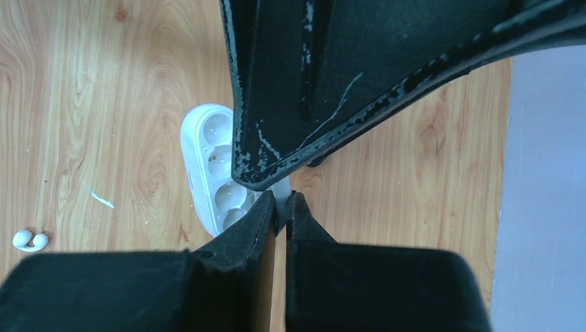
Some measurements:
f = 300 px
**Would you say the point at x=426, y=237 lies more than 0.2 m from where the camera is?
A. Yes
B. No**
A.

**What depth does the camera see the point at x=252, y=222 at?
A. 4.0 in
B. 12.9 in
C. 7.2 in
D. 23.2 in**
A.

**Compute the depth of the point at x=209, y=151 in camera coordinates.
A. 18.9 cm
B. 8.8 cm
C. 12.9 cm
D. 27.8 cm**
C.

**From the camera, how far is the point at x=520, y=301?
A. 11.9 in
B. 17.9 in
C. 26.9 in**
B.

